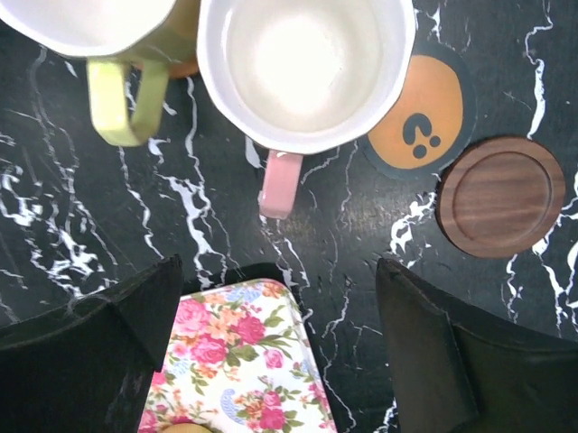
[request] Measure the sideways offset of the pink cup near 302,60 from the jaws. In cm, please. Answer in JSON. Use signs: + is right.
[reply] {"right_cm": 1.1}
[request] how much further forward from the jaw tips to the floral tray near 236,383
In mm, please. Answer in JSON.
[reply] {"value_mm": 25}
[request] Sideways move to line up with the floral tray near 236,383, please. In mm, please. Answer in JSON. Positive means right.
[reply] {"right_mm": -44}
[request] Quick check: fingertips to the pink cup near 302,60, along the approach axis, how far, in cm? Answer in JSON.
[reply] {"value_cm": 6.8}
